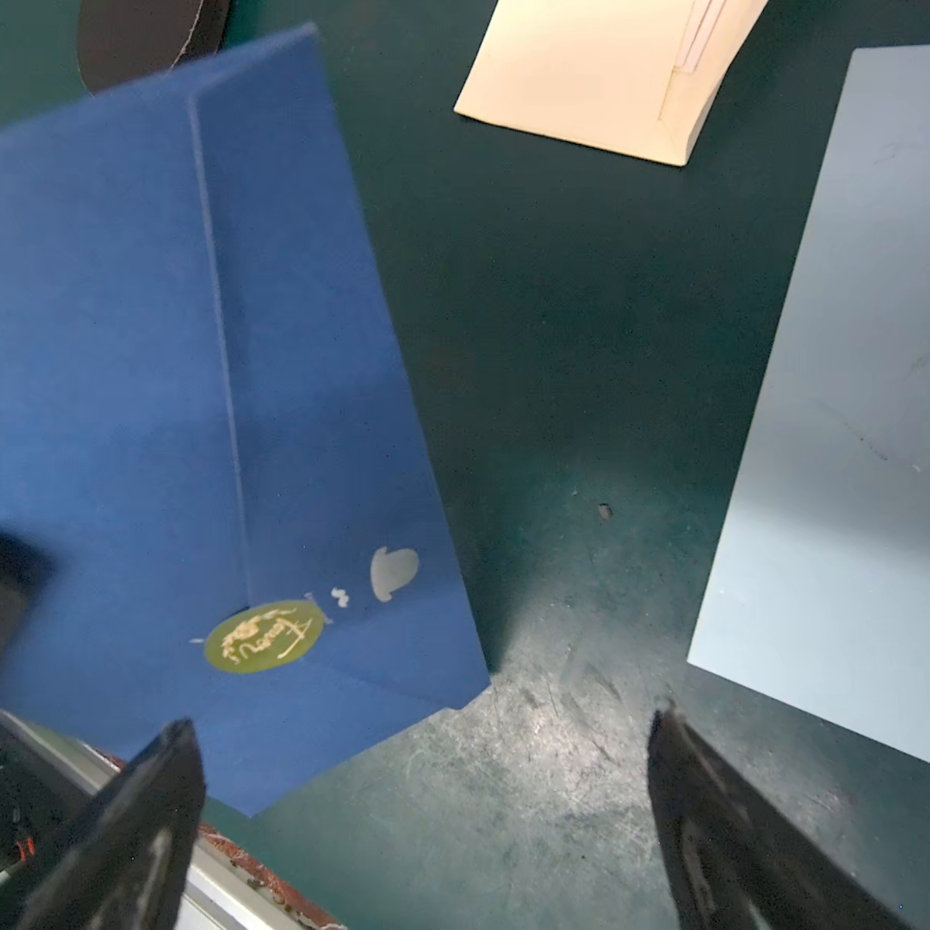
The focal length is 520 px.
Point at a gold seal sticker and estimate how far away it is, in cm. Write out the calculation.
Position in the image: (265, 636)
Opposite edges: (204, 654), (327, 622)
Apparent size = √((327 - 204)² + (654 - 622)²) = 127 px
Physical size ≈ 3.5 cm
Depth = focal length × physical size / apparent size = 520 × 3.5 / 127 = 14.3 cm
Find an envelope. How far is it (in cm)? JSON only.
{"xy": [21, 363], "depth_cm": 8.4}
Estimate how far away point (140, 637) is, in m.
0.13
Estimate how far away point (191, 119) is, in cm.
7.1
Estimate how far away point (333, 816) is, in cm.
29.1
